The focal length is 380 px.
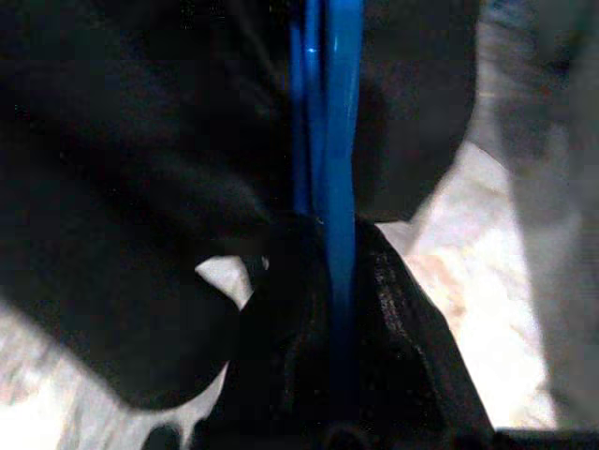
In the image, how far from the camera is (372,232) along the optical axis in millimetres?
74

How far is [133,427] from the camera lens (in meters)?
0.709

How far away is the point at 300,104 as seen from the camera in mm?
93

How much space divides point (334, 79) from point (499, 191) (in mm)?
859

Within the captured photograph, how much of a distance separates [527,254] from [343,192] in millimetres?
816

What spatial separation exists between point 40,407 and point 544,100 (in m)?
1.282

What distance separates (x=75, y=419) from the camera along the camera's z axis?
742 millimetres

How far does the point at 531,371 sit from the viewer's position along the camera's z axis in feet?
2.116

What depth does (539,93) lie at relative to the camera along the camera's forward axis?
2.923 feet

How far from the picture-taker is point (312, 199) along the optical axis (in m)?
0.091

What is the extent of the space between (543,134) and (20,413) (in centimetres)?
126.0

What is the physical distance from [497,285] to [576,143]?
316 mm

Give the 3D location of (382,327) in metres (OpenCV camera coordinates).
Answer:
(0.013, 0.017, 0.062)

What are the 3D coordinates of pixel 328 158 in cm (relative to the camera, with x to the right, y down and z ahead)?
(0.5, -1.1, 7.0)

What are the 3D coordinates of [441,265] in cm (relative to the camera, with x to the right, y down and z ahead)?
(28.6, 9.2, 76.5)

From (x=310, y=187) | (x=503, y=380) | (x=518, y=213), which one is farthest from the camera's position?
(x=518, y=213)

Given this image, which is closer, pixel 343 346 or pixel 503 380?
pixel 343 346

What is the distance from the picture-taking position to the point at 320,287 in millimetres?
66

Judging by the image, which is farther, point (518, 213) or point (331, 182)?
point (518, 213)

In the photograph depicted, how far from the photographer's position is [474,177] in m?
0.837

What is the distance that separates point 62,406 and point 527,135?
114.4cm

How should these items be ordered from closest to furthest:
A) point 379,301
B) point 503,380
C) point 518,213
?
point 379,301 → point 503,380 → point 518,213
